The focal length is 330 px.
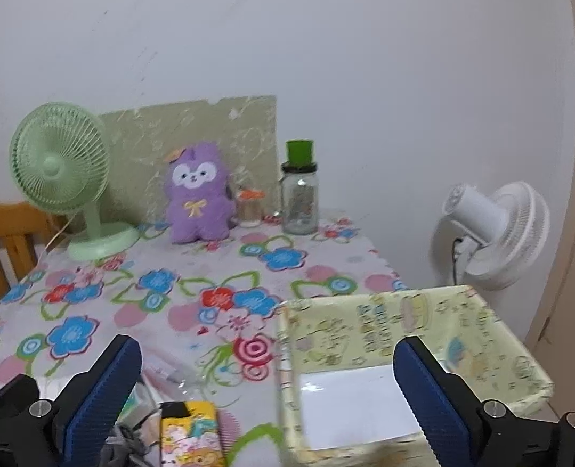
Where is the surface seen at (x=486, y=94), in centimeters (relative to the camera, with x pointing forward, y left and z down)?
(73.3, -55.6, -38.9)

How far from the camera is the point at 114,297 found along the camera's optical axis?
45.7 centimetres

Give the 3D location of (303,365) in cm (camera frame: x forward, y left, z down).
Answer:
(30.0, -1.7, 12.7)

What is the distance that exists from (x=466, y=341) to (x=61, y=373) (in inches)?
17.81

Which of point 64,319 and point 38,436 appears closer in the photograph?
point 38,436

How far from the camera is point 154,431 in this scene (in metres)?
0.236

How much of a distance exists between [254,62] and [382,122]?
331 millimetres

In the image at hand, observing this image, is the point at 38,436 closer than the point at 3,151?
Yes

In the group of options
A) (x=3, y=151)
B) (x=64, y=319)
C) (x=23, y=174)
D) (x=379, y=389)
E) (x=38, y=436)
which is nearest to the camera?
(x=38, y=436)

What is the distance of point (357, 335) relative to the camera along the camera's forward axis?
292mm

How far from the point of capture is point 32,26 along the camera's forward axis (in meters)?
0.510

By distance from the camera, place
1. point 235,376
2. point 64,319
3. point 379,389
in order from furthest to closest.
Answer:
point 64,319 → point 235,376 → point 379,389

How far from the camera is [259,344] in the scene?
36.9cm

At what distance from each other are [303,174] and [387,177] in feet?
0.914

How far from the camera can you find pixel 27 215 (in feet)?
2.153

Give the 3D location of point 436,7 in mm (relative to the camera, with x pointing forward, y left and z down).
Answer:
(632, -389, -580)

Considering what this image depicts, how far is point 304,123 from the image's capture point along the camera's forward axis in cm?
72.4

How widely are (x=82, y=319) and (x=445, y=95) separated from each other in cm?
91.6

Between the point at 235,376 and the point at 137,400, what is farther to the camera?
the point at 235,376

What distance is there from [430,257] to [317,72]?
59.8 cm

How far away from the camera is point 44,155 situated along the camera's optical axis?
446mm

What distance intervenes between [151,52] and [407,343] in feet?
2.488

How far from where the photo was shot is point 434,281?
3.074 ft
